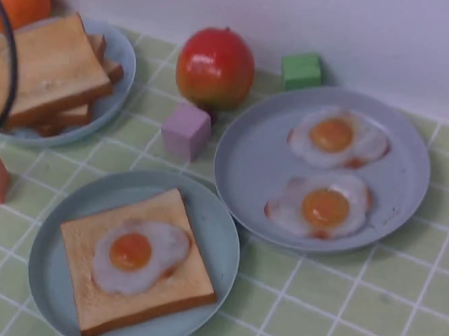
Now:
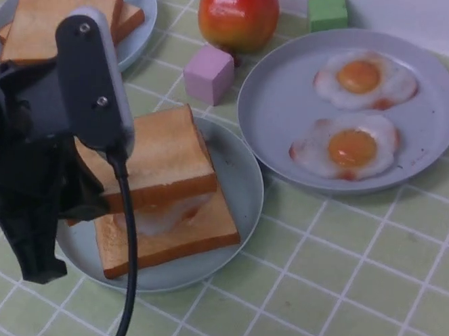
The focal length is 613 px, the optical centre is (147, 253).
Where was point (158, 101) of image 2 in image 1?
[137, 156]
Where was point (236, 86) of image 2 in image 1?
[212, 142]
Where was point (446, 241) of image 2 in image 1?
[418, 302]
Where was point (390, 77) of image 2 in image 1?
[362, 136]
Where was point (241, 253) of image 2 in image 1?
[218, 313]
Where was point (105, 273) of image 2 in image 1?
[83, 333]
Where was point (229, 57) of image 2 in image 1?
[206, 115]
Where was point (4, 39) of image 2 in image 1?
out of view
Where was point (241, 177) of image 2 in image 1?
[217, 235]
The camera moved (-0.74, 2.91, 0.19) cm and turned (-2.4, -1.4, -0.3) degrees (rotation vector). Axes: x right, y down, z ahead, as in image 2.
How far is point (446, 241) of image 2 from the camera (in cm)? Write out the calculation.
Same point in image 1: (418, 302)
Lens distortion: small
Without the rotation = (418, 302) rotated by (2.4, 1.4, 0.3) degrees = (435, 278)
Shift in y = 278 - 241 = 37 px
Pixels from centre = 278 - 253 = 25 px
Depth = (focal length * move down - pixels from centre * move ahead) / shift = (613 * 2.91 - 25 * 0.19) / 37 = (1783.83 - 4.75) / 37 = 1779.08 / 37 = 48.1 cm
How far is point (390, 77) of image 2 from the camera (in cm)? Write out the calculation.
Same point in image 1: (362, 136)
Lens distortion: small
Without the rotation = (362, 136) rotated by (2.4, 1.4, 0.3) degrees = (382, 109)
Shift in y = 109 - 77 = 32 px
Pixels from centre = 109 - 253 = -144 px
Depth = (focal length * move down - pixels from centre * move ahead) / shift = (613 * 2.91 - (-144) * 0.19) / 32 = (1783.83 - (-27.36)) / 32 = 1811.19 / 32 = 56.6 cm
